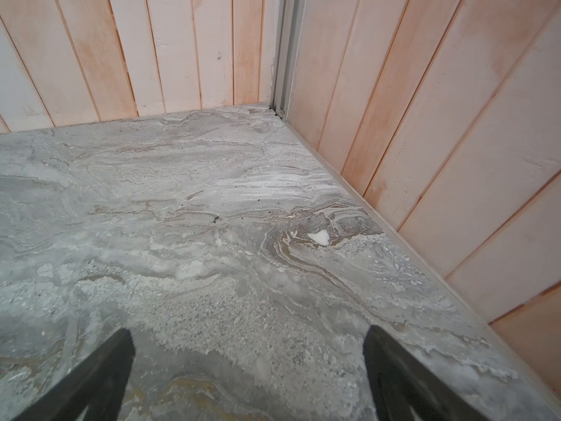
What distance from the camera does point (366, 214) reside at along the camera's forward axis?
0.283m

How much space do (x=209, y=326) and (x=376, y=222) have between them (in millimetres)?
199

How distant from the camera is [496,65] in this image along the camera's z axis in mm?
218

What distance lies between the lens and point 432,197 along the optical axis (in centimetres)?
28.4

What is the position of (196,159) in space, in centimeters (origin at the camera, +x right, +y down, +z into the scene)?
(-11.8, -6.7, 31.1)

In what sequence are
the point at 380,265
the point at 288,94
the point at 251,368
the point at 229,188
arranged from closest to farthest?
the point at 251,368
the point at 380,265
the point at 229,188
the point at 288,94

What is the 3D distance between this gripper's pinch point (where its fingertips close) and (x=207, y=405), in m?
0.085

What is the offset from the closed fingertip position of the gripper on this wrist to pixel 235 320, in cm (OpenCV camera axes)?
(-2.0, 3.0, 8.5)

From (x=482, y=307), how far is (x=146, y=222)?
1.120ft

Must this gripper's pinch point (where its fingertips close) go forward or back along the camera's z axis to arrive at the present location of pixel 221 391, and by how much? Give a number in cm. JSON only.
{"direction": "forward", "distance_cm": 5.4}

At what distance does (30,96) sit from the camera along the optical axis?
1.019 feet

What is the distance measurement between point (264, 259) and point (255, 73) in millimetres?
374

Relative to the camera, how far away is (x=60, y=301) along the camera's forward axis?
16.2 centimetres

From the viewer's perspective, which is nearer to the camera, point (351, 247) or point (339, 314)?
point (339, 314)

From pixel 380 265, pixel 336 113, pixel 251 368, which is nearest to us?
pixel 251 368

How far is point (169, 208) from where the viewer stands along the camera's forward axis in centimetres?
24.4

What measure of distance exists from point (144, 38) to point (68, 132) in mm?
183

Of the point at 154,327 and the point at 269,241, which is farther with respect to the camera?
the point at 269,241

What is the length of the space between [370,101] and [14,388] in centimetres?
42.1

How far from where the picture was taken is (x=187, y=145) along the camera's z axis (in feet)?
1.088

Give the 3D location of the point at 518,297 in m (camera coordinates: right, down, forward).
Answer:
(0.200, 0.069, 0.236)

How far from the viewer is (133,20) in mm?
322

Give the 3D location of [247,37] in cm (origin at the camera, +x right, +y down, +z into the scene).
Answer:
(-6.1, -28.9, 41.0)

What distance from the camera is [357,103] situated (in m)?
0.347

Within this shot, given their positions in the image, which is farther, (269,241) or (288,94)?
(288,94)

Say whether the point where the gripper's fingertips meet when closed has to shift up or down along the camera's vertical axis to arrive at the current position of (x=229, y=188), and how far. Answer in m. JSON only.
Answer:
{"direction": "up", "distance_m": 0.074}

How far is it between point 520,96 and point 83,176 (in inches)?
16.90
